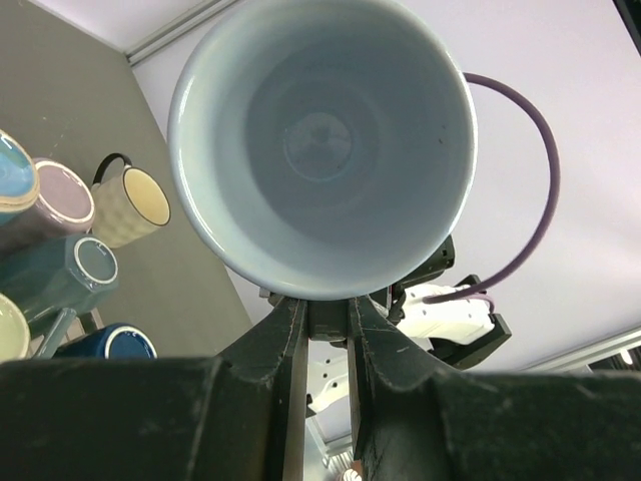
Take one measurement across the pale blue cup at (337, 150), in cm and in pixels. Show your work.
Real size ≈ 8.3 cm
Opposite edges: (170, 150), (476, 150)
Size in the image = 476 − 170 = 306 px
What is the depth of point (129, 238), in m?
0.535
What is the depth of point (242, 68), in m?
0.115
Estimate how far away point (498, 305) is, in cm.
83.9
